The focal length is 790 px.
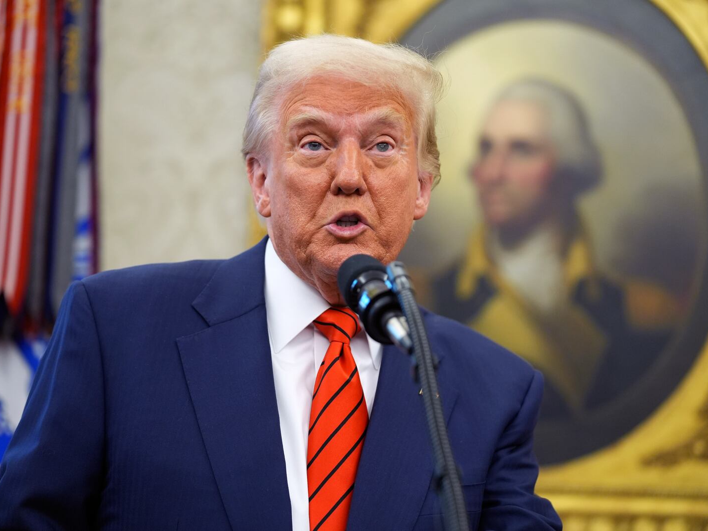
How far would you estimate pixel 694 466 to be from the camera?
291 centimetres

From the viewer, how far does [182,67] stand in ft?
10.6

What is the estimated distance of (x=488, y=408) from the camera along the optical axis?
184cm

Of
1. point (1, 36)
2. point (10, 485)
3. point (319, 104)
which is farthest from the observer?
point (1, 36)

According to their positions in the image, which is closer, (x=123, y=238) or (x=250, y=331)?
(x=250, y=331)

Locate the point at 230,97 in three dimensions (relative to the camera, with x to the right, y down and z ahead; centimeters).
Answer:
(-50, -68, 321)

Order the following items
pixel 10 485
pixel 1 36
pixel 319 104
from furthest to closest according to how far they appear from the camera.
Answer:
pixel 1 36
pixel 319 104
pixel 10 485

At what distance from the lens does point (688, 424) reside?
2915 mm

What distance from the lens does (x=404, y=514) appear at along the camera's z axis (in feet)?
5.33

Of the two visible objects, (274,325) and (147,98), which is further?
(147,98)

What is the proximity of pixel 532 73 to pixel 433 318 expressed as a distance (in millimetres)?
1363

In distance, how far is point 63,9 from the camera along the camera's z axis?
3.00 m

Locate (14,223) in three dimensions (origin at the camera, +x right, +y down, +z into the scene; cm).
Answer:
(-124, -15, 289)

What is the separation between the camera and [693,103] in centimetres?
295

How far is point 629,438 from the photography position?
2939mm

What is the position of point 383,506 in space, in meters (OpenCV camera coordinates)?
(0.06, 0.49, 1.61)

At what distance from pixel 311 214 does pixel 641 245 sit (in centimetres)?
175

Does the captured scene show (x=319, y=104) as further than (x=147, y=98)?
No

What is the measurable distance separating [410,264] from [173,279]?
1408mm

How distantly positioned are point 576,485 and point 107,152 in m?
2.27

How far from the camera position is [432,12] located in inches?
121

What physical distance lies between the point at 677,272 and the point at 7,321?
250 centimetres

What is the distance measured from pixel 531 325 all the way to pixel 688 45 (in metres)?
1.21
